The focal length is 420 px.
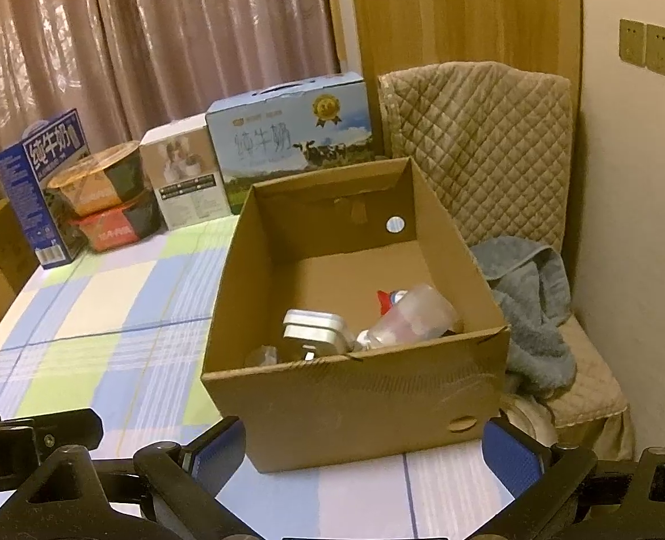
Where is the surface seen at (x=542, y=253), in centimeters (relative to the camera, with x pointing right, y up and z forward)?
(46.5, 4.7, 86.7)

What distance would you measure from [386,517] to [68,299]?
65.9 cm

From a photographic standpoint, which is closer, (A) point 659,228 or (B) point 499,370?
(B) point 499,370

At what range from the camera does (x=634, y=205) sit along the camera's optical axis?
70.3cm

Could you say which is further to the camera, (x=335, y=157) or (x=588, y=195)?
(x=588, y=195)

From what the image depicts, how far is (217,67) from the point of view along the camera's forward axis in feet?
4.92

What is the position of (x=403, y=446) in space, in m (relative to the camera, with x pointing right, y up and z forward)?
(0.058, -0.146, 0.328)

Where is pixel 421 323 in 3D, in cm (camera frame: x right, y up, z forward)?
(8.2, -4.9, 38.4)

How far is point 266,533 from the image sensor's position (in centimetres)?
29.5

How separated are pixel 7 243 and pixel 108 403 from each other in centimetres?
115.6

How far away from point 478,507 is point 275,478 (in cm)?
17.6

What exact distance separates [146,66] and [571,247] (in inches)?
64.78

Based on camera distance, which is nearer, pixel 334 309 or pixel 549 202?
pixel 334 309

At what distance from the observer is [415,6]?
2.357 ft

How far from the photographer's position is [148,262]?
2.303 ft

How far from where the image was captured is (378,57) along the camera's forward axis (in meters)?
0.78

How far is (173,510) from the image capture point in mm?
63

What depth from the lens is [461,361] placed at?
10.77 inches

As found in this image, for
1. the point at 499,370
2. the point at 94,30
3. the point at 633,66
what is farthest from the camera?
the point at 94,30

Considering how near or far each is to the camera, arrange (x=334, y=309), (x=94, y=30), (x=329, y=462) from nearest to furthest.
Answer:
1. (x=329, y=462)
2. (x=334, y=309)
3. (x=94, y=30)

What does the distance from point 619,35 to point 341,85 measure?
0.57m

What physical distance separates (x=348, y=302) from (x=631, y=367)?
713 millimetres

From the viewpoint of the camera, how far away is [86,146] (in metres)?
0.84
